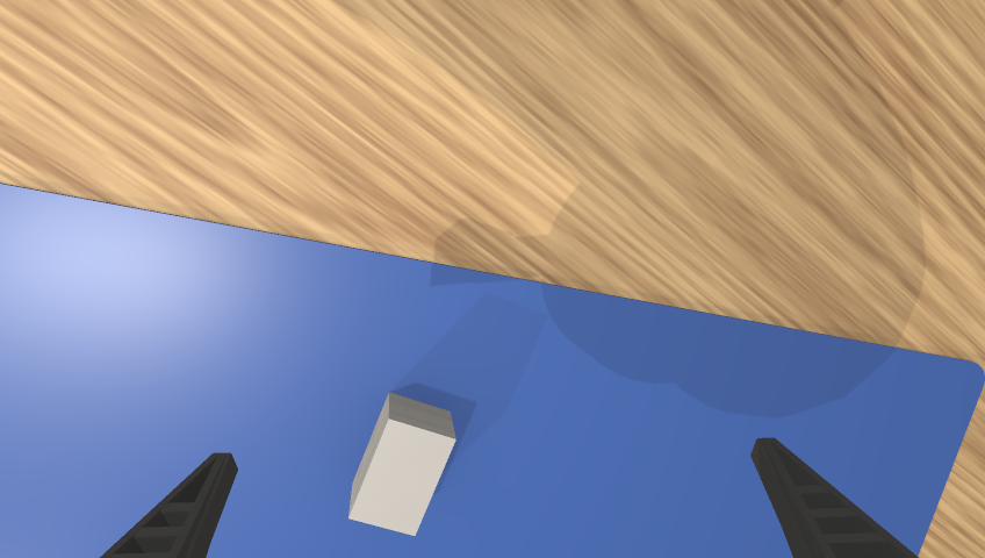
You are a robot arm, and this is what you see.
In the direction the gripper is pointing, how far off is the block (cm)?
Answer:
7 cm
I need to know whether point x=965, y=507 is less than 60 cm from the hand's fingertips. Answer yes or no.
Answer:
yes
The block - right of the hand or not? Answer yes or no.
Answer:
no
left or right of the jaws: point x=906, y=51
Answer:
right
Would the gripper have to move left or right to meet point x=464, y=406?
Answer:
left
